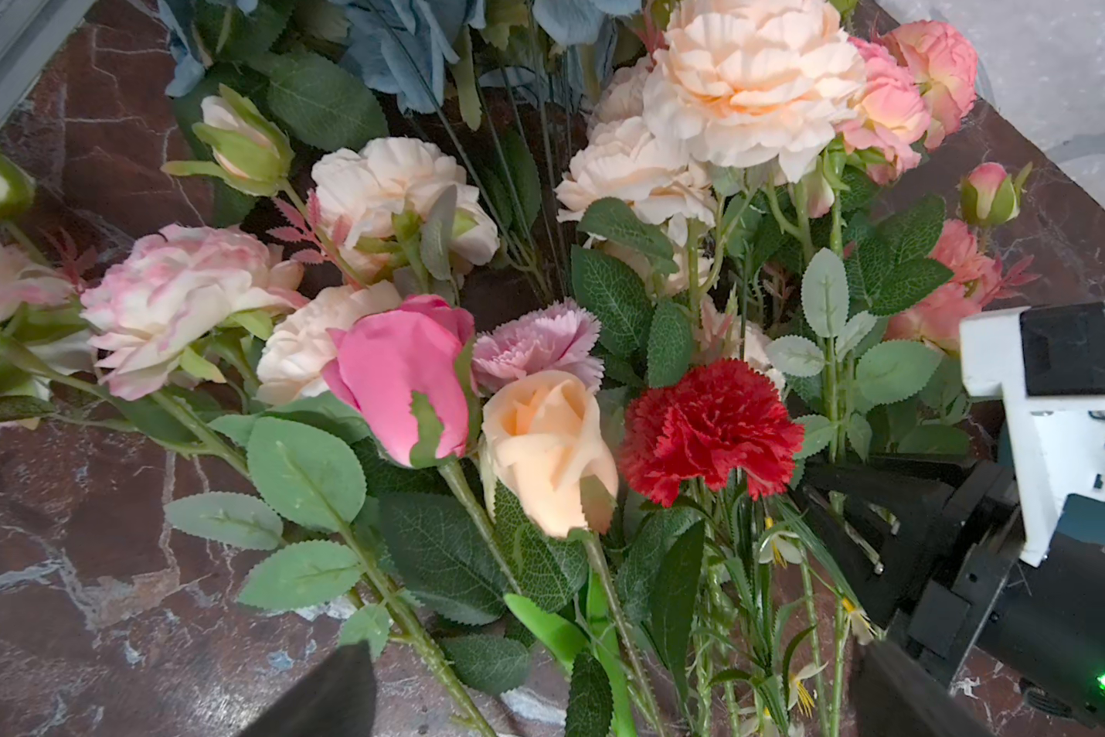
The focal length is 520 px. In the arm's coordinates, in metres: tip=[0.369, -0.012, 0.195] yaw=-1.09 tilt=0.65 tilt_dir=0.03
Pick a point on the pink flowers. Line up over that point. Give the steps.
Pink flowers: pixel (753, 76)
Spot straight below the gripper: (519, 543)
Error right in the picture ≈ 0.063 m
Error up in the picture ≈ 0.149 m
Picture right, in the arm's axes = (cos(yaw), sin(yaw)) = (cos(-1.09), sin(-1.09)) = (0.462, -0.887)
Picture up, in the arm's axes = (-sin(yaw), cos(yaw)) = (0.887, 0.462)
Move = error right × picture right + error up × picture up = 0.063 × (0.462, -0.887) + 0.149 × (0.887, 0.462) = (0.161, 0.013) m
Goal = tip + move = (0.369, -0.012) + (0.161, 0.013) = (0.530, 0.001) m
Length of the move = √(0.161² + 0.013²) = 0.162 m
Already lined up (within 0.02 m)? 0.162 ≥ 0.02, so no
